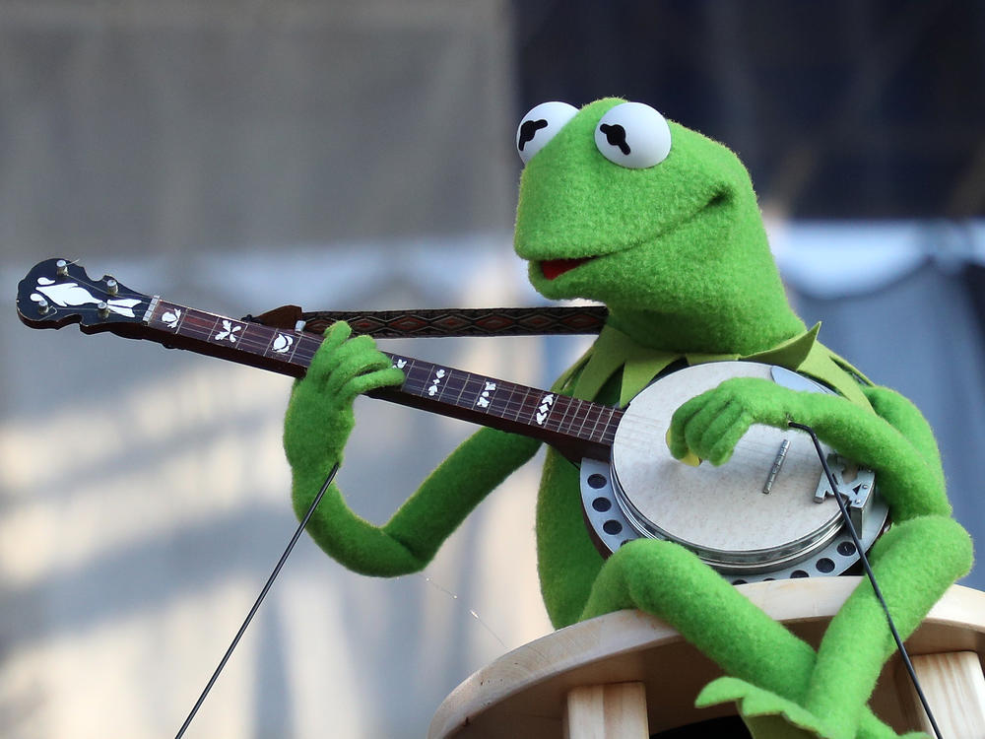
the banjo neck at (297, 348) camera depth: 108.3cm.
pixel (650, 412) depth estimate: 105.2cm.
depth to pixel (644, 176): 105.3cm.
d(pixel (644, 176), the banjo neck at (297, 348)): 22.0cm.
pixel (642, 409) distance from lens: 105.7cm.
